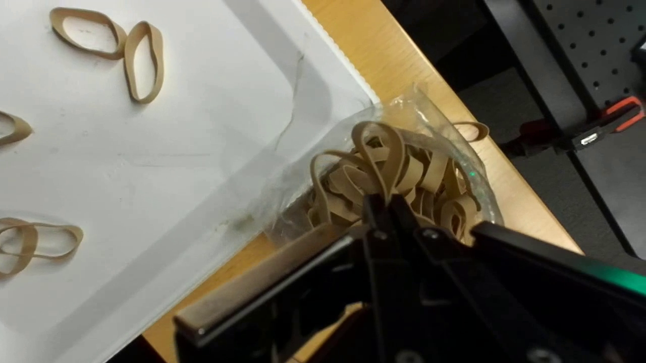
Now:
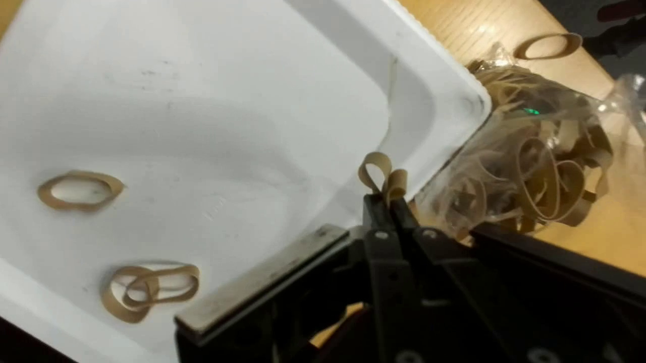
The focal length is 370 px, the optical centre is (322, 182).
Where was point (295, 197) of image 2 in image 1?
[196, 171]
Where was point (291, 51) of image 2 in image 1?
[216, 39]
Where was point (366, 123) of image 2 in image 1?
[272, 113]
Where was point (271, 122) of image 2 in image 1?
[186, 96]
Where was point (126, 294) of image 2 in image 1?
[1, 248]
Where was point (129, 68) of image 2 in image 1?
[68, 25]
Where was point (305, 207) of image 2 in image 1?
[203, 183]
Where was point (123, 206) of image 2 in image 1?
[25, 152]
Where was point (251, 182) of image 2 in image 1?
[156, 150]
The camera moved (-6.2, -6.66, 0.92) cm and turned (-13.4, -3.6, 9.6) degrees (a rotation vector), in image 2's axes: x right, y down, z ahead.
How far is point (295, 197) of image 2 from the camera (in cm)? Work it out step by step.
In image 1: (196, 171)
Lens distortion: small
With the camera's turn undone = (196, 171) rotated by (13.4, 3.6, -9.6) degrees = (211, 103)
Disparity in y = 103 - 197 = -94 px
Pixels from centre = 103 - 182 = -79 px
Depth = (focal length × move down - pixels from centre × move ahead) / disparity = (370 × (-6.66) - (-79) × 0.92) / (-94) = (-2464.2 - (-72.68)) / (-94) = -2391.52 / (-94) = 25.4 cm
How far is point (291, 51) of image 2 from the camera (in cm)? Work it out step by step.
In image 1: (216, 39)
Lens distortion: small
With the camera's turn undone = (216, 39) rotated by (13.4, 3.6, -9.6) degrees = (197, -47)
Disparity in y = -47 - 51 = -98 px
Pixels from centre = -47 - 182 = -229 px
Depth = (focal length × move down - pixels from centre × move ahead) / disparity = (370 × (-6.66) - (-229) × 0.92) / (-98) = (-2464.2 - (-210.68)) / (-98) = -2253.52 / (-98) = 23.0 cm
